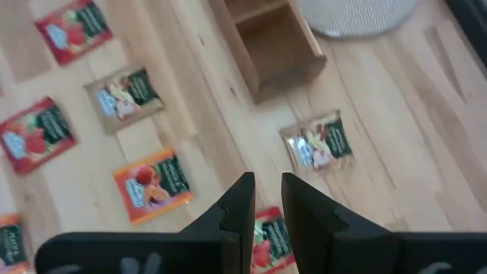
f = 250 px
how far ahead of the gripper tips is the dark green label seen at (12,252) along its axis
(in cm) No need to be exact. about 11 centimetres
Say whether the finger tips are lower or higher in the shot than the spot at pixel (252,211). higher
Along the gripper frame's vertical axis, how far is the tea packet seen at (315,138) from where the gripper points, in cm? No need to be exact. 5 centimetres down
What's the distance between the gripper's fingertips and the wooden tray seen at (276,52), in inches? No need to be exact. about 9 inches
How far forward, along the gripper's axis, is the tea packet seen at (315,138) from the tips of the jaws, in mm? about 179 millimetres
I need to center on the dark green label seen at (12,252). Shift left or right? left
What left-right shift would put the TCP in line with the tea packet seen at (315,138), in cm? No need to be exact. 7 centimetres right
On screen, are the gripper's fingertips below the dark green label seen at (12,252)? no
